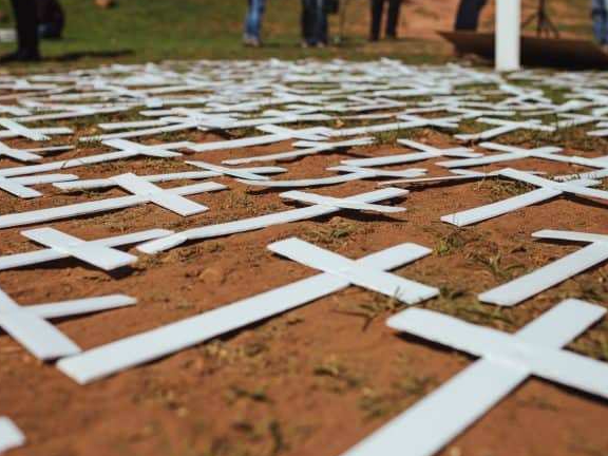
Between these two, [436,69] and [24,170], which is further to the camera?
[436,69]

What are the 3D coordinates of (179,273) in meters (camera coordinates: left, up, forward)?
(0.33, -0.12, 1.74)

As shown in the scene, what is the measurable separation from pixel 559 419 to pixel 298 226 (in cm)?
113

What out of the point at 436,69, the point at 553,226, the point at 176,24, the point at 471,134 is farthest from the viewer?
the point at 176,24

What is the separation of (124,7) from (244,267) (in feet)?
53.8

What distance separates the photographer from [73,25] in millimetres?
14513

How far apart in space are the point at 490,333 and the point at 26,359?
947mm

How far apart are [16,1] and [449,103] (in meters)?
5.17

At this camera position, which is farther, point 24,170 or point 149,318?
point 24,170

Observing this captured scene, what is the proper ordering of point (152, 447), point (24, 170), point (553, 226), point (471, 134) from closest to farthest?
1. point (152, 447)
2. point (553, 226)
3. point (24, 170)
4. point (471, 134)

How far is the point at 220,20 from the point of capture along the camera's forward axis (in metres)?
15.9

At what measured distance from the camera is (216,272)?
172cm

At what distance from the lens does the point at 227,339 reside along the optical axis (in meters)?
1.40

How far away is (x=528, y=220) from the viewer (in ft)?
7.28

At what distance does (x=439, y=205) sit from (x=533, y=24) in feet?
55.6

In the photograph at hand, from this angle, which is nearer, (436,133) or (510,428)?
(510,428)

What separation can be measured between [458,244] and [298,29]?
14.3 metres

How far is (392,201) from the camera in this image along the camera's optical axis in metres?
2.43

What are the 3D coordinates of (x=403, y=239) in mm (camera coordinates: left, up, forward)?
(-311, -35, 1998)

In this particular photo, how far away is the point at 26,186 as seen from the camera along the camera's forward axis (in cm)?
259

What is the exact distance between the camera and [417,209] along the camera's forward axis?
2.32 metres

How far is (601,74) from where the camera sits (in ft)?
22.9

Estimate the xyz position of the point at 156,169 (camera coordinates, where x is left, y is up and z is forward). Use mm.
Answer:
(653, 260, 2889)
